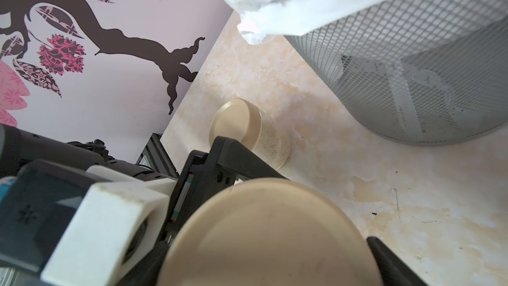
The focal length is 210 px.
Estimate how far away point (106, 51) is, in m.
0.545
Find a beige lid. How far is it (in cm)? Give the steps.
Location: (269, 261)
Opposite edges: (167, 253), (371, 253)
Size in the image = 371 - 167 = 204 px
Actual size ≈ 8.0 cm
Depth = focal length · actual size / size in the image = 210 · 8.0 / 204 = 8.2 cm
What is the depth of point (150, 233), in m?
0.091
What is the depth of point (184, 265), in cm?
8.3
